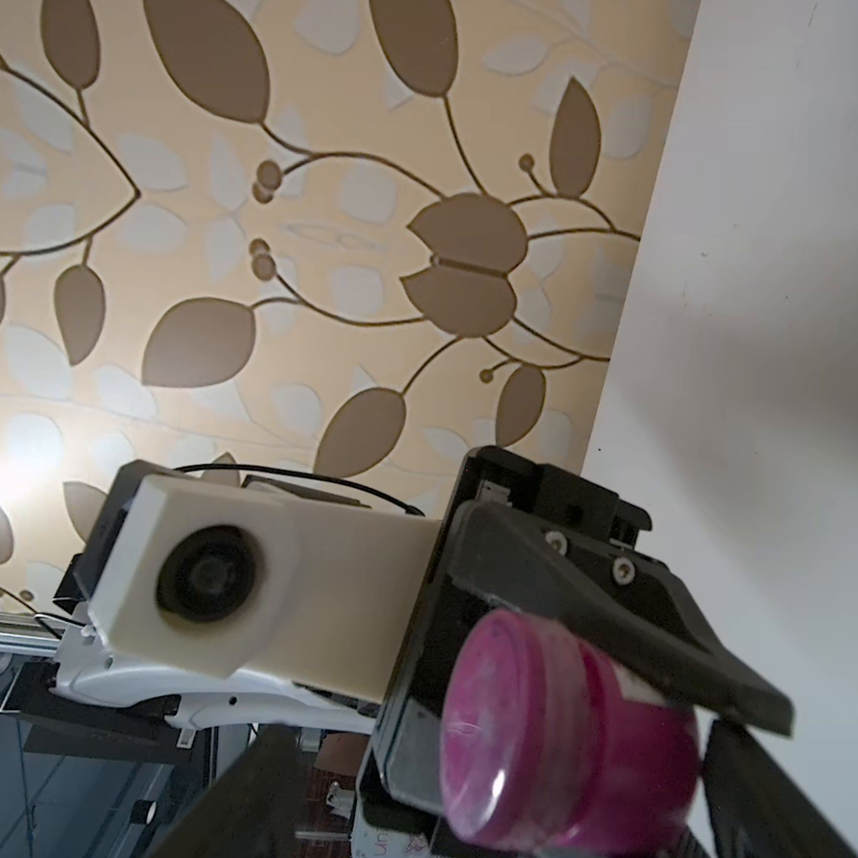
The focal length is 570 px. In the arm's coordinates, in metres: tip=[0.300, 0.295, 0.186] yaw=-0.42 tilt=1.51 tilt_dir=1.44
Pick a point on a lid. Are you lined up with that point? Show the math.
Lid: pixel (491, 730)
Spot straight below the gripper: (492, 762)
Offset right in the image ≈ 0.003 m
Offset up in the image ≈ 0.003 m
Image right, in the arm's axes = (cos(yaw), sin(yaw)) = (cos(-0.42), sin(-0.42)) = (0.913, -0.408)
Image up, in the arm's axes = (-sin(yaw), cos(yaw)) = (0.408, 0.913)
Move = offset right × image right + offset up × image up = 0.003 × (0.913, -0.408) + 0.003 × (0.408, 0.913) = (0.004, 0.002) m
Goal = tip + move = (0.300, 0.295) + (0.004, 0.002) = (0.304, 0.297) m
Length of the move = √(0.004² + 0.002²) = 0.004 m
Lined up (within 0.02 m)? 0.004 < 0.02, so yes
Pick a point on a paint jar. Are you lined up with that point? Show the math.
Paint jar: pixel (637, 752)
Spot straight below the gripper: (492, 762)
Offset right in the image ≈ 0.010 m
Offset up in the image ≈ 0.000 m
Image right, in the arm's axes = (cos(yaw), sin(yaw)) = (cos(-0.42), sin(-0.42)) = (0.913, -0.408)
Image up, in the arm's axes = (-sin(yaw), cos(yaw)) = (0.408, 0.913)
Move = offset right × image right + offset up × image up = 0.010 × (0.913, -0.408) + 0.000 × (0.408, 0.913) = (0.009, -0.004) m
Goal = tip + move = (0.300, 0.295) + (0.009, -0.004) = (0.309, 0.291) m
Length of the move = √(0.009² + (-0.004)²) = 0.010 m
Lined up (within 0.02 m)? 0.010 < 0.02, so yes
